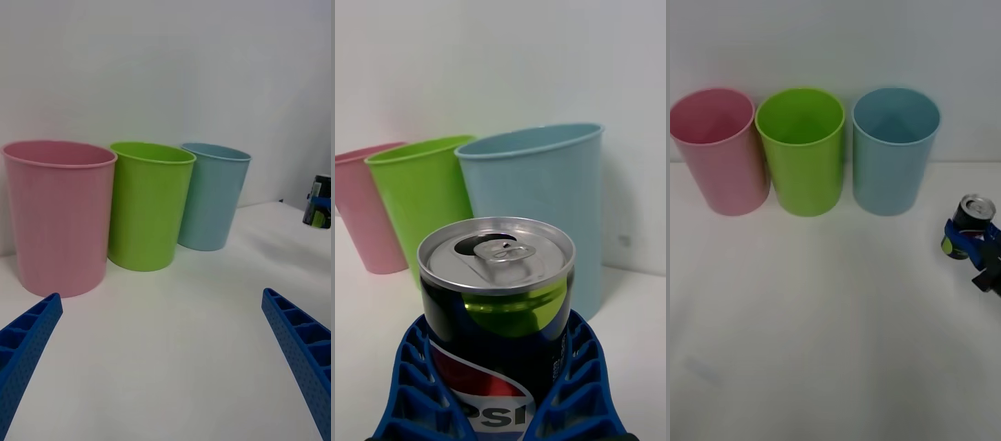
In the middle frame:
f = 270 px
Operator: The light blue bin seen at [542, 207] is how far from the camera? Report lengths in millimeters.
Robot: 255
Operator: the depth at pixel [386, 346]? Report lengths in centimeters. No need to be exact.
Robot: 35
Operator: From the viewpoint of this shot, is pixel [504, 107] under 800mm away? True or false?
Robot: true
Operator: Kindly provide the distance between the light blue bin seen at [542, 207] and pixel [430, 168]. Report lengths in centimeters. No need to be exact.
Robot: 16
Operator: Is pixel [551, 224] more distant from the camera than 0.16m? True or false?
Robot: true
